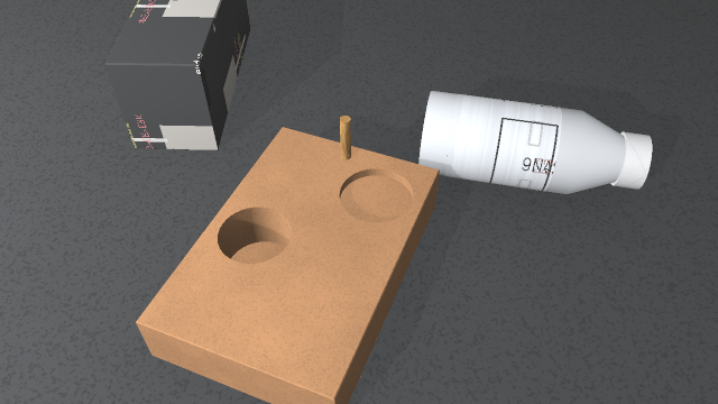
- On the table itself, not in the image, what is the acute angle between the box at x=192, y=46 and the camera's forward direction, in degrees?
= 2
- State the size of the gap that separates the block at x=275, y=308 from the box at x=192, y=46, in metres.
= 0.044
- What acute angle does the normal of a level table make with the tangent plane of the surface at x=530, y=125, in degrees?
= 69
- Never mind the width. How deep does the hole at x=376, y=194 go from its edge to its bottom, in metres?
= 0.005
